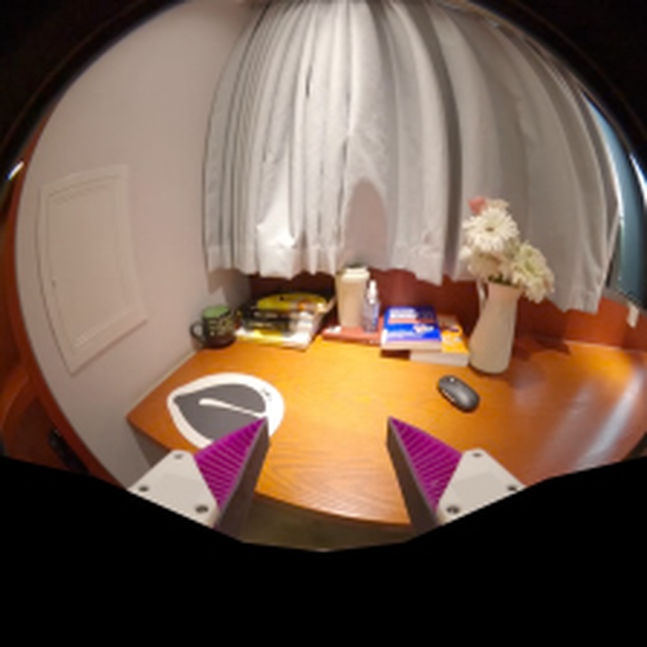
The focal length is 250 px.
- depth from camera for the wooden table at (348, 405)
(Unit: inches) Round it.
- Somewhere near 18 in.
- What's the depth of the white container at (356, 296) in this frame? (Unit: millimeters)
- 652 mm from the camera.
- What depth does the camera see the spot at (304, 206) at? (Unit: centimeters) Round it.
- Around 52 cm.
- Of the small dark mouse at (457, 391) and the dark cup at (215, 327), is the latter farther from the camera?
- yes
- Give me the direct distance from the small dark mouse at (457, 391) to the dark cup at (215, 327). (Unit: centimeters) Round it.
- It comes to 59 cm.
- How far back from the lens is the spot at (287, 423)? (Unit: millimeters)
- 424 mm or so.
